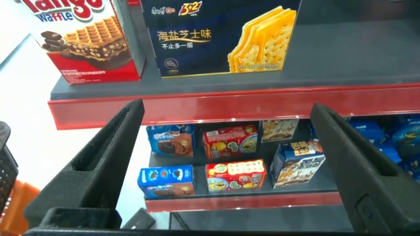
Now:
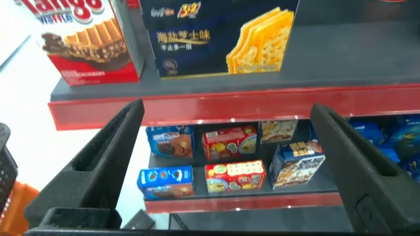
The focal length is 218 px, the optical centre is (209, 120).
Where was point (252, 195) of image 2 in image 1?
[252, 194]
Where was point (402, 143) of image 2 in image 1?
[404, 143]
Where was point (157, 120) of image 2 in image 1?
[157, 120]
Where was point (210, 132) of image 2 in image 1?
[210, 131]
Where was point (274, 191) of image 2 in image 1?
[275, 190]
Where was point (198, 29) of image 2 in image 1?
[199, 27]
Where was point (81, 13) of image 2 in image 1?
[80, 11]
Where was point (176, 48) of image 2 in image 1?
[177, 46]
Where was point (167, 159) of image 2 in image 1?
[168, 158]
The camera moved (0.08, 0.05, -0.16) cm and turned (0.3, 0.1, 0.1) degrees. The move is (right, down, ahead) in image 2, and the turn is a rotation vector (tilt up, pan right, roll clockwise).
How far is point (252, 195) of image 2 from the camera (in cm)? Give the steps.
Match in image 1: (252, 194)
Lens distortion: small
Without the rotation = (252, 194) rotated by (-0.3, -0.1, -0.1) degrees = (252, 195)
Parallax in x = 252 - 252 = 0 px, too small to triangulate
Depth: about 54.6 cm
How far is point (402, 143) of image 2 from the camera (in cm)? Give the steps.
Match in image 1: (404, 143)
Lens distortion: small
Without the rotation = (404, 143) rotated by (-0.3, -0.1, -0.1) degrees = (403, 144)
Parallax in x = 403 - 402 = 1 px, too small to triangulate
Depth: about 58.9 cm
